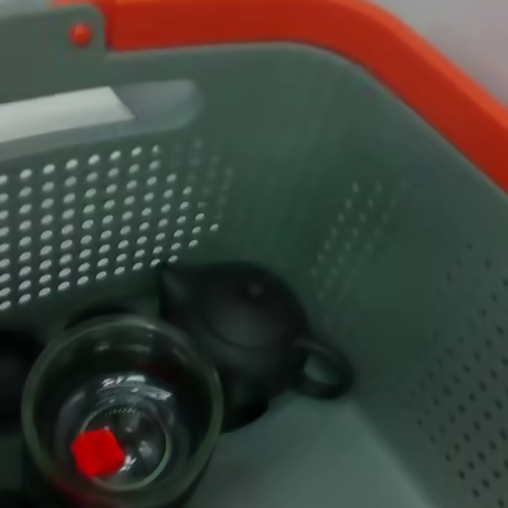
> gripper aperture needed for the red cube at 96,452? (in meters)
0.020 meters.
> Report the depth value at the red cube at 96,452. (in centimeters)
33.7 centimeters.
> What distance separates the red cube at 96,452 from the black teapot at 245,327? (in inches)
3.6 inches.
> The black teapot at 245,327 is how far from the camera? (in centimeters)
37.9 centimeters.
